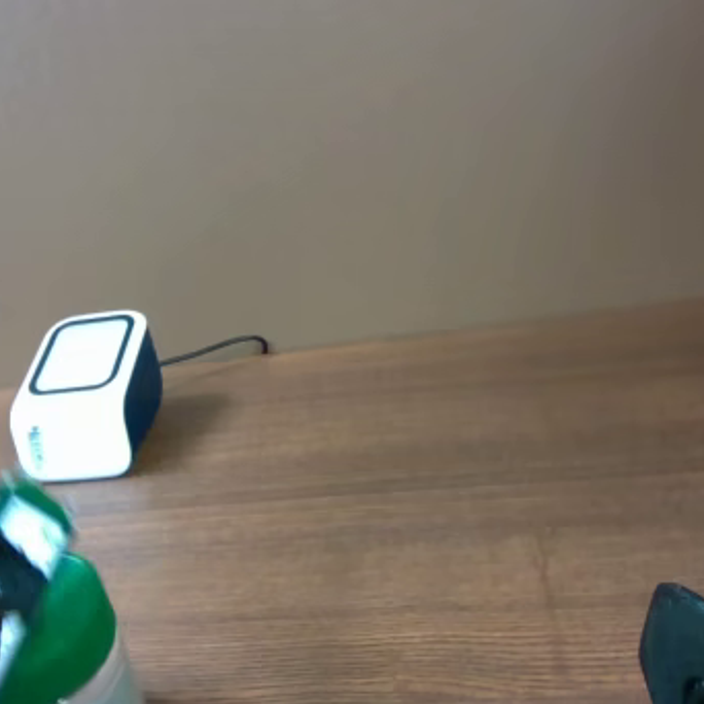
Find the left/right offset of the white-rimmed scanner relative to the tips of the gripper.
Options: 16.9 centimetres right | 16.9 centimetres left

16.9 centimetres left

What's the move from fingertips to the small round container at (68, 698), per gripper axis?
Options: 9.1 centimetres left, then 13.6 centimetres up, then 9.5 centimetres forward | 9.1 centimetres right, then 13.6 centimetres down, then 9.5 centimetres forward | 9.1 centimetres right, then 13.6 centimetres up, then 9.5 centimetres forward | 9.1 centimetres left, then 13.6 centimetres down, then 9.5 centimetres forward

9.1 centimetres left, then 13.6 centimetres down, then 9.5 centimetres forward

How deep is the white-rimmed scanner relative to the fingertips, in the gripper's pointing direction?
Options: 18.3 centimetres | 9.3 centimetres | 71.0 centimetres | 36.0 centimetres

36.0 centimetres

